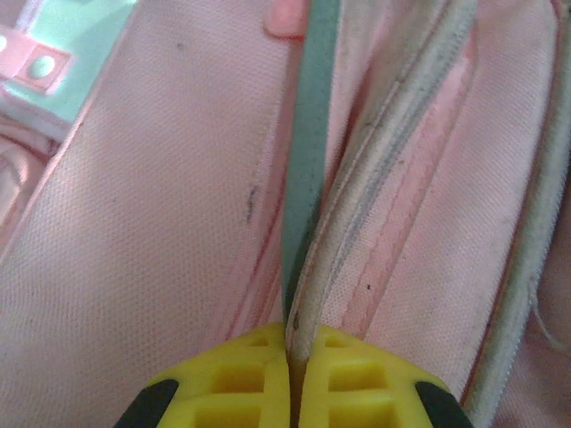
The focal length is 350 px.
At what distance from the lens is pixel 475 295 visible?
0.09 metres

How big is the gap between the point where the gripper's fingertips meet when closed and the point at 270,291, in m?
0.01

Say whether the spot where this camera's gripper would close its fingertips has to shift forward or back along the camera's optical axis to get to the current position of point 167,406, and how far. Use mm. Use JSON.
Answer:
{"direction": "back", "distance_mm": 37}

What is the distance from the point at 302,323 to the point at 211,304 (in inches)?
1.35

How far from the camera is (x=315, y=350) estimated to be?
0.251ft

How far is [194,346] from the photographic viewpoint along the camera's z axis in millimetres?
103

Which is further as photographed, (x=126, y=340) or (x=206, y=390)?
(x=126, y=340)

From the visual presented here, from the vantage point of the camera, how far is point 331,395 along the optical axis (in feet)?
0.20

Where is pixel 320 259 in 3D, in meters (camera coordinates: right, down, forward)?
(0.009, 0.010, 0.084)

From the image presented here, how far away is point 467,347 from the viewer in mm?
90

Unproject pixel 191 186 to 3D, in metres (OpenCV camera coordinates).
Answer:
(-0.029, -0.009, 0.112)

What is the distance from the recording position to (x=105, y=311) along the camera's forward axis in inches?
4.24

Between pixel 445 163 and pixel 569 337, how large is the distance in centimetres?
5.8

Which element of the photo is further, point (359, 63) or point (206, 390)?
point (359, 63)

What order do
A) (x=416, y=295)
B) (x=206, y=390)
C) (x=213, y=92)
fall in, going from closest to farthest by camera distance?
1. (x=206, y=390)
2. (x=416, y=295)
3. (x=213, y=92)

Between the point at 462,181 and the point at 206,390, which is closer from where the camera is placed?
the point at 206,390

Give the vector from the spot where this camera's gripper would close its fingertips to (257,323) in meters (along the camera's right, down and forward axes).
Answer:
(-0.009, -0.004, 0.004)

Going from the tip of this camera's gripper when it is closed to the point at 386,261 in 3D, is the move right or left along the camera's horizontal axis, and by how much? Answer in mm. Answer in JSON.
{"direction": "right", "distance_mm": 26}

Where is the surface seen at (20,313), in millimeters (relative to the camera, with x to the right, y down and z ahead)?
(-81, 30, 107)

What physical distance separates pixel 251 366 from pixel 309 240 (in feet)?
0.12

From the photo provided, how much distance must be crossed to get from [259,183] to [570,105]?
0.10 metres

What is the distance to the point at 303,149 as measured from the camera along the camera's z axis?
10.2cm

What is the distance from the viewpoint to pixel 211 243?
0.354ft

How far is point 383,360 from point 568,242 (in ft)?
0.23

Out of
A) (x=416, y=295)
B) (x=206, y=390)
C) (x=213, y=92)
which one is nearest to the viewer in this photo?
(x=206, y=390)

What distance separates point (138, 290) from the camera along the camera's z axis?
0.352 feet

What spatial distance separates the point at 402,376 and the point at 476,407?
40 mm
